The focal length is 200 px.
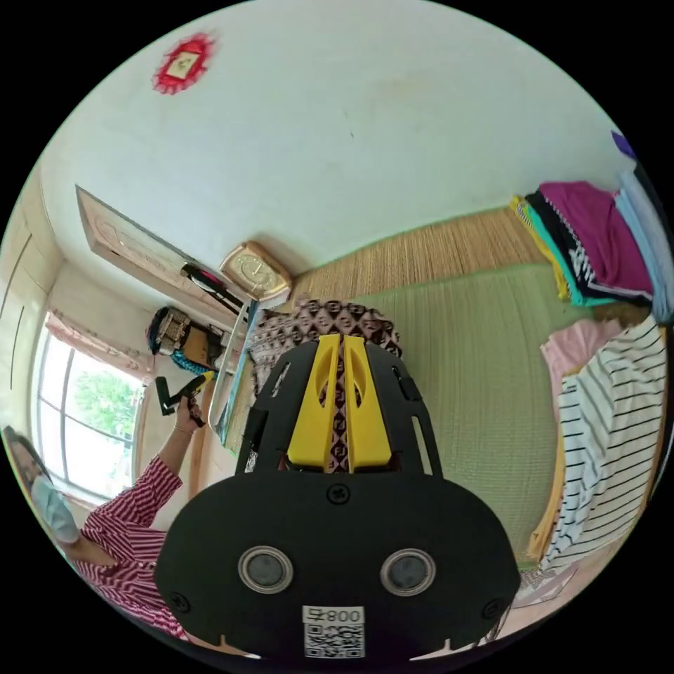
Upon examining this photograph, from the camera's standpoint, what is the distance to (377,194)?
24.62 inches

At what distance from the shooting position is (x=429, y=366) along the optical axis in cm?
50.4

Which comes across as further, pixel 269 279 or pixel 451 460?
pixel 269 279

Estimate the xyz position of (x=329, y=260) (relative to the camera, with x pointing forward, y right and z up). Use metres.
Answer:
(0.999, -0.043, 0.438)

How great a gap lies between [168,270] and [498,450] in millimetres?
2277

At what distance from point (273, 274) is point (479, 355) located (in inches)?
41.79

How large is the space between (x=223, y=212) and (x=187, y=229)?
1.066 ft

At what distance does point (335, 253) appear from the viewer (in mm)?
946

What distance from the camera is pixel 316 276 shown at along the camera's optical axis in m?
1.028

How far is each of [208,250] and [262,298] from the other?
1.603 feet

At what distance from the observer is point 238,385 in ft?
3.629

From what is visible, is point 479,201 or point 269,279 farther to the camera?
point 269,279

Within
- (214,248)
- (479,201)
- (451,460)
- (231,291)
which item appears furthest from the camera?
(231,291)

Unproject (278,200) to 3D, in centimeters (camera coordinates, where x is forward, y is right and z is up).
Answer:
(68.9, -25.3, 60.7)

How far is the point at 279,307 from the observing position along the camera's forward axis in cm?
115.0

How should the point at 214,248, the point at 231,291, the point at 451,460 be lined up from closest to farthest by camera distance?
the point at 451,460, the point at 214,248, the point at 231,291

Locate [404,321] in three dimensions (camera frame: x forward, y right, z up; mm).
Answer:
(607, 213, 69)

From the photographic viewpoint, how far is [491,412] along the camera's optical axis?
0.357m

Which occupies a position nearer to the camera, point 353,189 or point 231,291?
point 353,189

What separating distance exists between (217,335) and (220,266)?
1617 millimetres

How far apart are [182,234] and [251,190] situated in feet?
2.016

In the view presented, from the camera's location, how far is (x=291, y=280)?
111.2cm

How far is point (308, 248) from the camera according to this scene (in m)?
0.940
